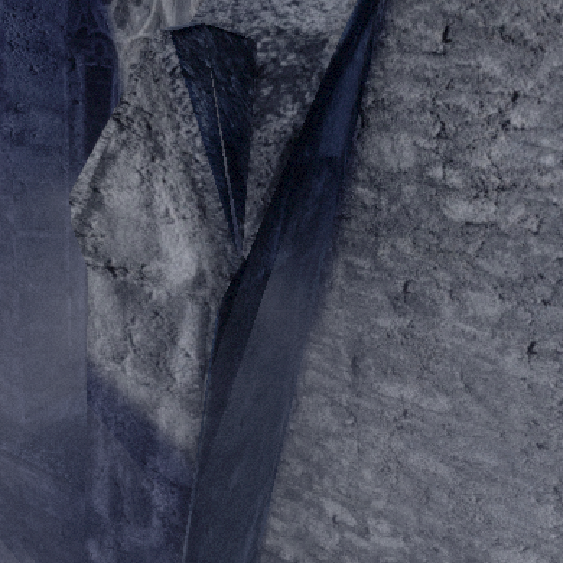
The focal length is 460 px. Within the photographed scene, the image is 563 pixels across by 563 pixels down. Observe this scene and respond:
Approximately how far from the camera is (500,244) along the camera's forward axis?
2161 millimetres

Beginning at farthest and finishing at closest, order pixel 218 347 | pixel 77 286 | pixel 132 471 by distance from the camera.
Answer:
pixel 77 286
pixel 132 471
pixel 218 347

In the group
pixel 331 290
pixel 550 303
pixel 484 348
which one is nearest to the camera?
pixel 550 303

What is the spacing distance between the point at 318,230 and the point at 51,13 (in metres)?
2.30

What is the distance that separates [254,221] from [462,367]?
1.53 m

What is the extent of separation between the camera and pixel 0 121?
3.21 metres

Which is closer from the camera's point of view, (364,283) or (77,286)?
(364,283)

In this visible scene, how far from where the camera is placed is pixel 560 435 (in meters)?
2.23

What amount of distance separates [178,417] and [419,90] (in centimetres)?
176

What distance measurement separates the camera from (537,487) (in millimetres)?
2322

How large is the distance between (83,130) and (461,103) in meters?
2.50

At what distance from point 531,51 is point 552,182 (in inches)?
21.0

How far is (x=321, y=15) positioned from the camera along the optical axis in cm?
178

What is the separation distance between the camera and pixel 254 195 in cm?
142

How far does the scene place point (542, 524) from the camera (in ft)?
7.72

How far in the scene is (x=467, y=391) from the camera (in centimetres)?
236

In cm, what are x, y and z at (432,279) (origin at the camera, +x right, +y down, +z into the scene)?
(75, 0, 231)

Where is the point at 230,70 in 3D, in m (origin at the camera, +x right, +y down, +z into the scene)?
(-0.16, -0.65, 1.51)

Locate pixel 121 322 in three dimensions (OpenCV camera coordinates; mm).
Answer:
(-555, 150, 1601)

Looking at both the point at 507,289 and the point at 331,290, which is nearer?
the point at 507,289

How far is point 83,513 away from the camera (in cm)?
362

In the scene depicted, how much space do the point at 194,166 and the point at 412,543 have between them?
2.58 meters
